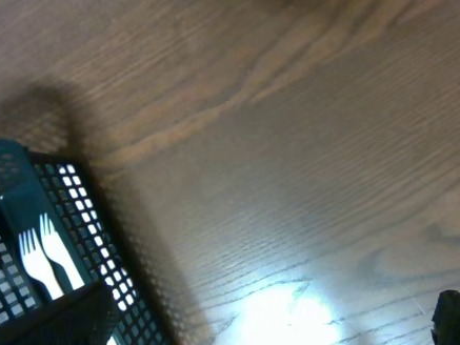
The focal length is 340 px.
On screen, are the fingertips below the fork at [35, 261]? Yes.
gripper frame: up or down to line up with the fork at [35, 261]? Down.
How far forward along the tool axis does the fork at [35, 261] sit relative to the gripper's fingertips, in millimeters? 210 mm.
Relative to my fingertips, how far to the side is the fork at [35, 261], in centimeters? 24.3 cm left.
